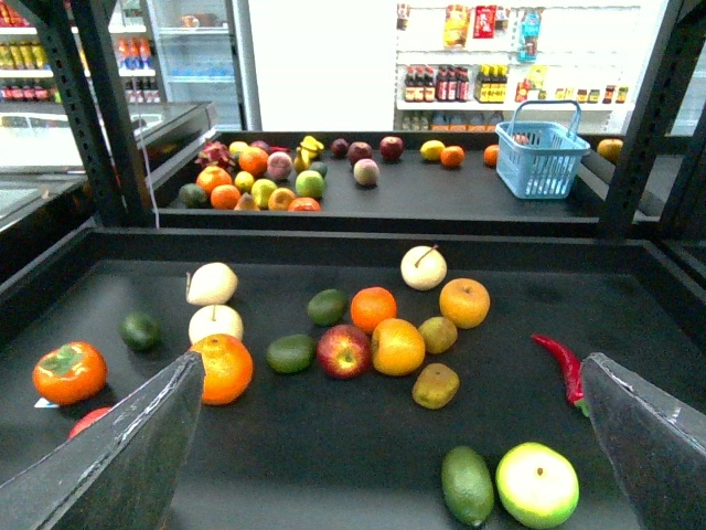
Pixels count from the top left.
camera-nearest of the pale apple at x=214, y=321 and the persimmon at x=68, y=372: the persimmon
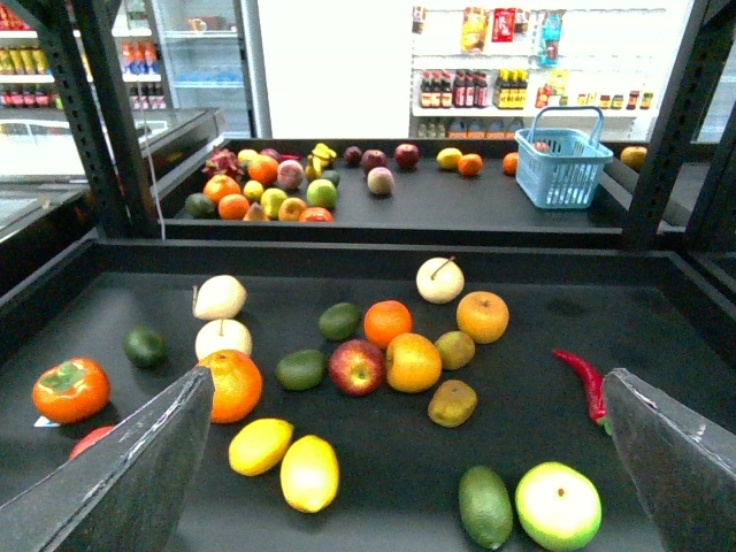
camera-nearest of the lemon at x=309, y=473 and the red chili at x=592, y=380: the lemon
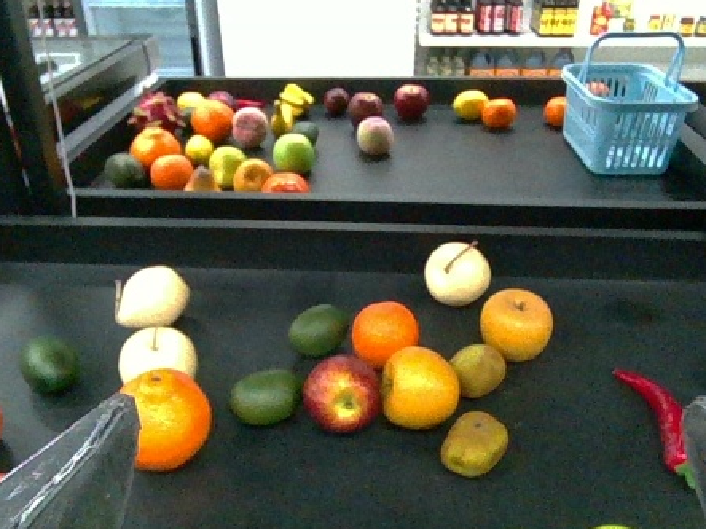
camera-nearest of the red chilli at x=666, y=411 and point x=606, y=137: the red chilli at x=666, y=411
